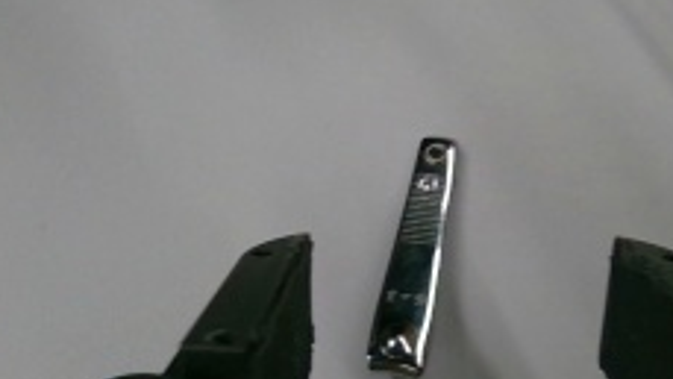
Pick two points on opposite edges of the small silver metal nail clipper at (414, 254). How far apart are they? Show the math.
Real span ≈ 1.0 cm
Opposite edges: (393, 251), (439, 259)
Span in pixels = √((439 - 393)² + (259 - 251)²) = 47 px
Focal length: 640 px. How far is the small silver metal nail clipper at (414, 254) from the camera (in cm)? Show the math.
Distance from the camera = focal length × real span / span in pixels = 640 × 1.0 / 47 = 13.6 cm
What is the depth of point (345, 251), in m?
0.154
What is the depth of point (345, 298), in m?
0.151
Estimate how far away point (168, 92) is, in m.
0.176
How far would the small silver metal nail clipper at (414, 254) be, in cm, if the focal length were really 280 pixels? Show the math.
Distance from the camera = focal length × real span / span in pixels = 280 × 1.0 / 47 = 6.0 cm
